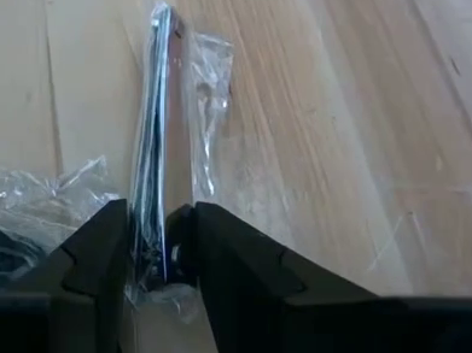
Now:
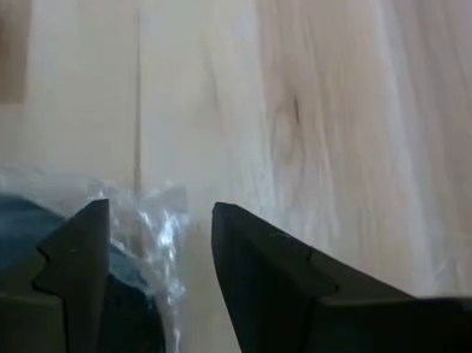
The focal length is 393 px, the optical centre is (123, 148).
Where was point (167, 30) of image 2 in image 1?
[76, 9]
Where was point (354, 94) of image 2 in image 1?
[283, 55]
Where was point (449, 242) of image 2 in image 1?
[402, 195]
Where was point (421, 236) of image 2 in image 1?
[374, 194]
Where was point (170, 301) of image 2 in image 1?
hidden
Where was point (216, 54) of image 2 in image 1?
[133, 29]
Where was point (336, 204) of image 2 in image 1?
[282, 172]
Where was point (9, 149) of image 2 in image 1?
out of view
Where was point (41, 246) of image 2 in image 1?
on the gripper
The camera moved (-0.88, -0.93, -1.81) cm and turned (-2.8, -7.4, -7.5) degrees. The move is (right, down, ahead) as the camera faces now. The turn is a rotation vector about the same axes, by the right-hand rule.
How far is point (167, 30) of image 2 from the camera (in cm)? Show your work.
Same point in image 1: (76, 9)
Lens distortion: small
With the camera's turn undone = (76, 9) rotated by (2.8, 7.4, 7.5) degrees = (146, -14)
Shift in y = -14 - 30 = -44 px
Pixels from centre = -14 - 148 = -162 px
Depth = (focal length * move down - pixels from centre * move ahead) / shift = (393 * (-0.93) - (-162) * (-1.81)) / (-44) = (-365.49 - 293.22) / (-44) = -658.71 / (-44) = 15.0 cm
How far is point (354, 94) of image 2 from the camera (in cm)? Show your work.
Same point in image 1: (283, 55)
Lens distortion: small
With the camera's turn undone = (283, 55) rotated by (2.8, 7.4, 7.5) degrees = (361, 55)
Shift in y = 55 - 94 = -39 px
Pixels from centre = 55 - 148 = -93 px
Depth = (focal length * move down - pixels from centre * move ahead) / shift = (393 * (-0.93) - (-93) * (-1.81)) / (-39) = (-365.49 - 168.33) / (-39) = -533.82 / (-39) = 13.7 cm
